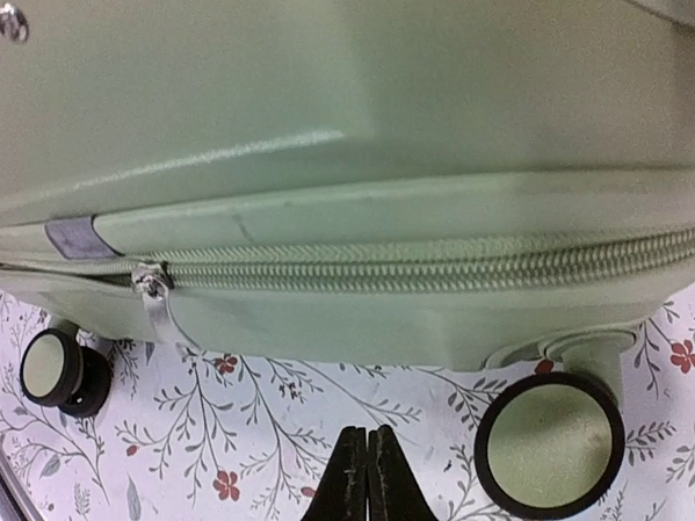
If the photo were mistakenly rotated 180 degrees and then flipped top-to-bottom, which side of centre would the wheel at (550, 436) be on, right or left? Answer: left
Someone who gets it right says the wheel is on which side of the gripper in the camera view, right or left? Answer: right
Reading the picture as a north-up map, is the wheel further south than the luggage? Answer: yes
